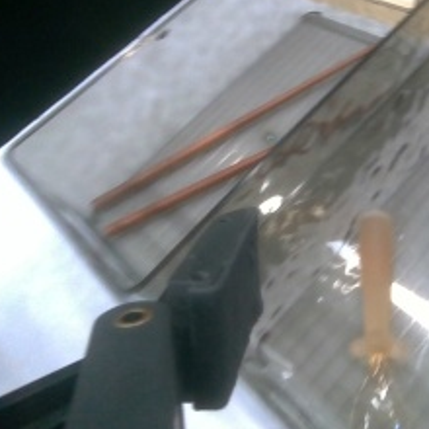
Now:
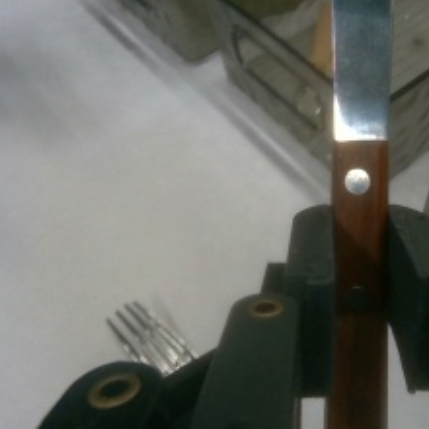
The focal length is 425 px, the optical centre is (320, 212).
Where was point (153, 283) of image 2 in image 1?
out of view
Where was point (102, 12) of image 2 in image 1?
[93, 254]
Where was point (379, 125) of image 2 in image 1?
moved
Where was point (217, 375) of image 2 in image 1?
on the gripper
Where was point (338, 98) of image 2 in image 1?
moved
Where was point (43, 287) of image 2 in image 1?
out of view
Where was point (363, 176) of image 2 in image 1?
moved
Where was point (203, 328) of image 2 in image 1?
out of view
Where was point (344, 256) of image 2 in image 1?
moved
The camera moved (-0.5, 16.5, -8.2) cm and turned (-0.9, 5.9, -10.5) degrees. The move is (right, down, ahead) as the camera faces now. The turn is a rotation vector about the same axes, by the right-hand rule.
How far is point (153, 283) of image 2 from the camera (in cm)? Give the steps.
Match in image 1: out of view, so can't triangulate
Depth by eye ≈ 23.4 cm
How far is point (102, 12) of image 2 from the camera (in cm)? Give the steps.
Match in image 1: (93, 254)
Lens distortion: small
Without the rotation = (93, 254) rotated by (0.9, -5.9, 10.5) degrees = (30, 201)
Parallax in y = 201 - 12 = 189 px
Pixels from centre = 201 - 212 = -11 px
Depth = (focal length * move down - pixels from centre * move ahead) / parallax = (425 * 16.5 - (-11) * (-8.2)) / 189 = (7012.5 - 90.2) / 189 = 6922.3 / 189 = 36.6 cm
